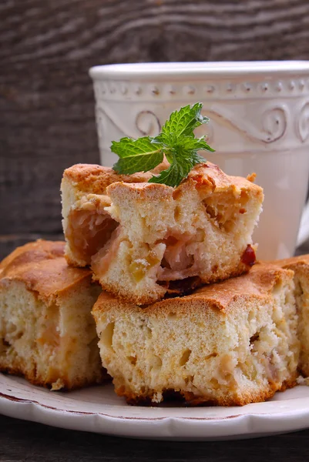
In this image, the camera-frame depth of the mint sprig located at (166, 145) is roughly 395 millimetres.
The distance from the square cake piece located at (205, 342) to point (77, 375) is 60 millimetres.
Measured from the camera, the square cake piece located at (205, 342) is 369 millimetres away.
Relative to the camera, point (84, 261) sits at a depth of 410 millimetres.
